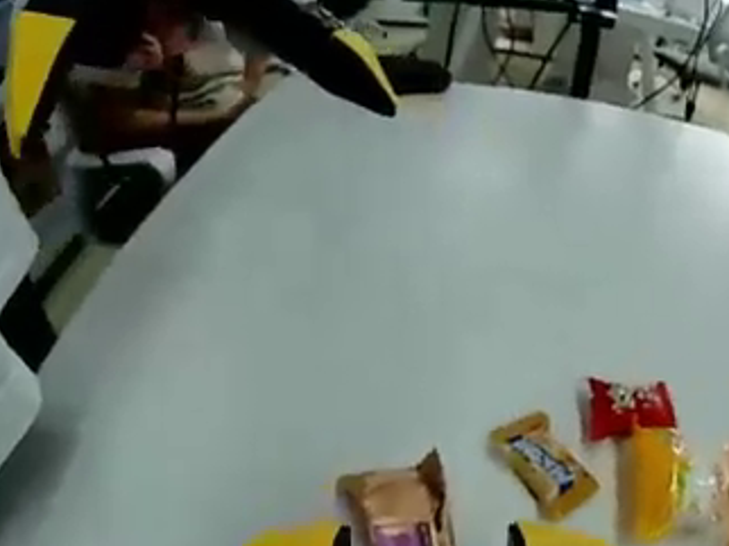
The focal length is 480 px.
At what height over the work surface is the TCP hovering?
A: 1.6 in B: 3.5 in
A: 1.6 in
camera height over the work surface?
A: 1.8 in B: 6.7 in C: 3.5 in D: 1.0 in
B: 6.7 in
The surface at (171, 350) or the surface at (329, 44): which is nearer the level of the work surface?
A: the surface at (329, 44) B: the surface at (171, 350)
B: the surface at (171, 350)
